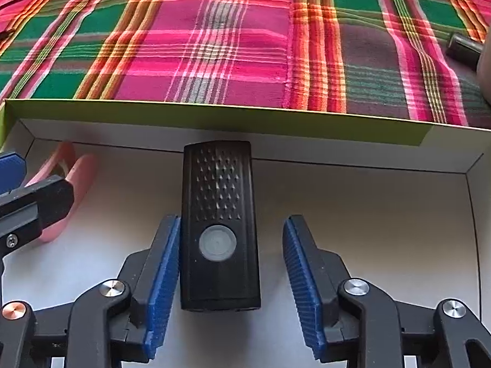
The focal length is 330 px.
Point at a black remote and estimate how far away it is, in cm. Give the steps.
Pixel: (219, 221)
Edges: (181, 226), (255, 225)
Size in the image = sqrt((255 - 181)**2 + (226 - 225)**2) = 74 px
Real size ~ 2.6 cm
Distance from the camera = focal length * real size / size in the image = 330 * 2.6 / 74 = 11.6 cm
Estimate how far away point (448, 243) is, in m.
0.117
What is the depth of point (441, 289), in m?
0.107
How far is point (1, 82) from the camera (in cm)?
20.9
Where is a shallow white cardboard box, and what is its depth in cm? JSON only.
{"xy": [423, 218], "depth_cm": 12.5}
